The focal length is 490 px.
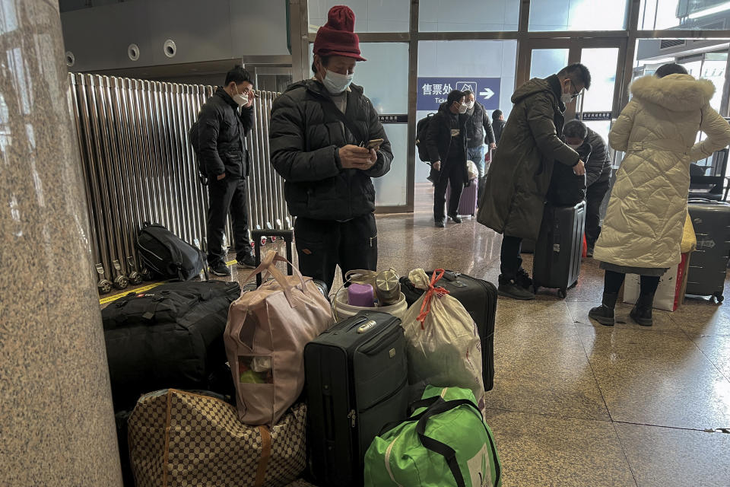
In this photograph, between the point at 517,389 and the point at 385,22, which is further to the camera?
the point at 385,22

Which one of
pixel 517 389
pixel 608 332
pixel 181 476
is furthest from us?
pixel 608 332

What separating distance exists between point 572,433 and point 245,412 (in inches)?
60.5

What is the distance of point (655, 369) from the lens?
9.68 feet

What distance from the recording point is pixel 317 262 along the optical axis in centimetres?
257

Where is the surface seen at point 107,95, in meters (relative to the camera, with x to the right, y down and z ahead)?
(-2.26, -1.30, 4.34)

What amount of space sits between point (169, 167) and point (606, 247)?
4134mm

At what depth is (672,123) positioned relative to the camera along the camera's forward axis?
10.5 feet

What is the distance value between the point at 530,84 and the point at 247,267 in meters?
3.24

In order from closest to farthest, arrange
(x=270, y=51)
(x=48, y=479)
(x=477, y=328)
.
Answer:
(x=48, y=479), (x=477, y=328), (x=270, y=51)

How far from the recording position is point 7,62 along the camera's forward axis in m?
0.85

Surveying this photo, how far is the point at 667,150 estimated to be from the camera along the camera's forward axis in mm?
3221

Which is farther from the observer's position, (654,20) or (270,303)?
(654,20)

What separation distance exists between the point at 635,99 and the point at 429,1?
528 cm

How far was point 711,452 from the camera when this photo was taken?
7.22 ft

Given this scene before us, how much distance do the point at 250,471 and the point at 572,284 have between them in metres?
3.54

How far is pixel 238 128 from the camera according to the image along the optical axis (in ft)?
16.2

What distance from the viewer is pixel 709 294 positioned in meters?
4.09

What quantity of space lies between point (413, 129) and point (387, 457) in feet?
23.2

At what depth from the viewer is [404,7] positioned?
7.77 meters

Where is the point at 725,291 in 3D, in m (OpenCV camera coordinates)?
(3.25, 0.43, 4.44)

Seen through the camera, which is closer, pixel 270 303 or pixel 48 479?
pixel 48 479

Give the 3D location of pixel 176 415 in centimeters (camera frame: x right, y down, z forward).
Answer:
(-63, 57, 164)
